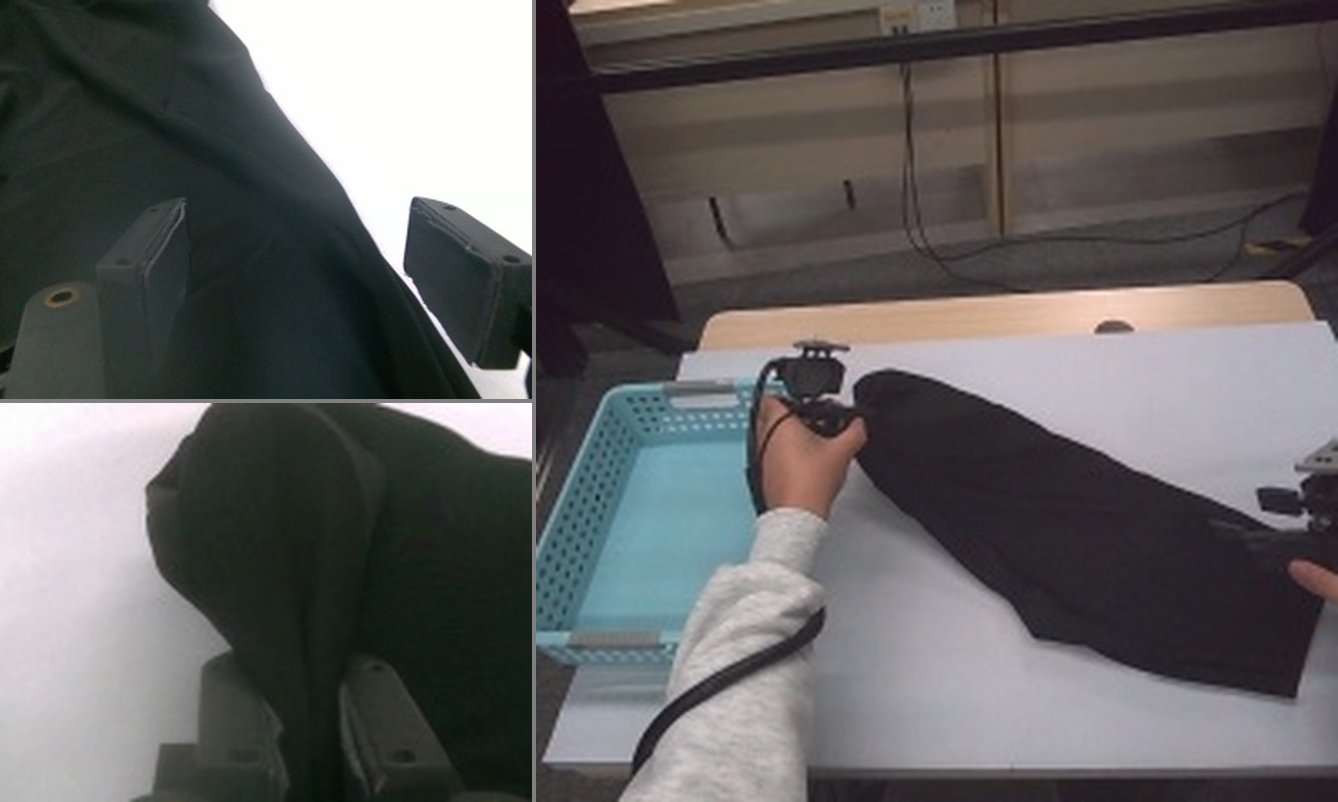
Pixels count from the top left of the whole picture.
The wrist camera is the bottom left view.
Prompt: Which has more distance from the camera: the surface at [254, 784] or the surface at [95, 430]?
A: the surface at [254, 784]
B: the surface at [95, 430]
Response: B

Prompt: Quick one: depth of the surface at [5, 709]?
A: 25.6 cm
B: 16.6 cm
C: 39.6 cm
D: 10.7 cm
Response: B

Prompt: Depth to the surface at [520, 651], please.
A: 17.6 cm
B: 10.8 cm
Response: A

